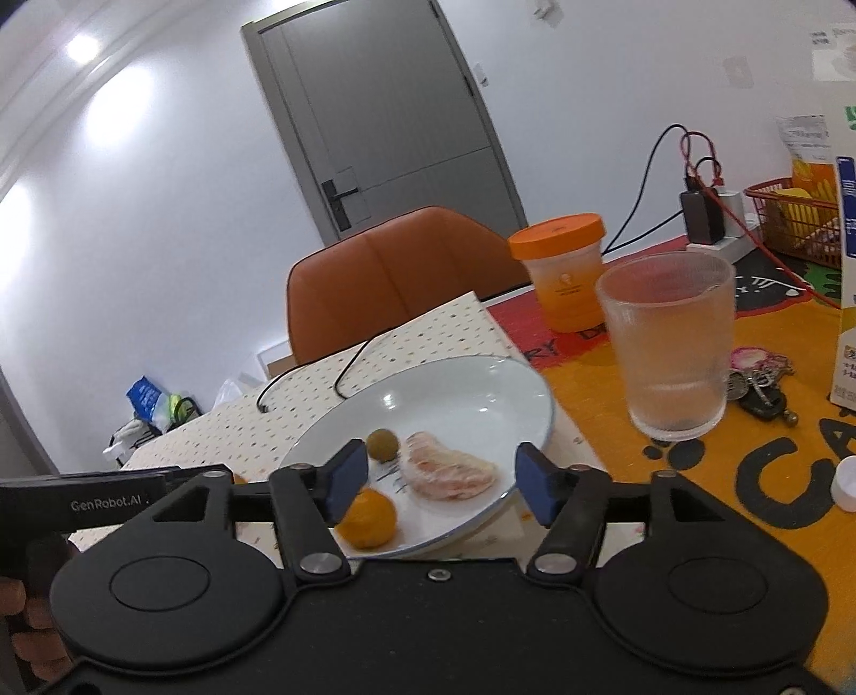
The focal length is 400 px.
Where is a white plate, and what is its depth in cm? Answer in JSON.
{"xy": [482, 385], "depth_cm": 31.5}
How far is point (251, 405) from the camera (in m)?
0.555
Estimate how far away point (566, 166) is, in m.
1.142
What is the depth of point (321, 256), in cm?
73.4
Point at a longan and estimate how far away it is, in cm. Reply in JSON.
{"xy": [383, 444], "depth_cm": 29.4}
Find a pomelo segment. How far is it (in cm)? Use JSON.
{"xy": [450, 472], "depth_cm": 23.6}
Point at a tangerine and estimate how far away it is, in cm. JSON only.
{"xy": [367, 519], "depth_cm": 21.0}
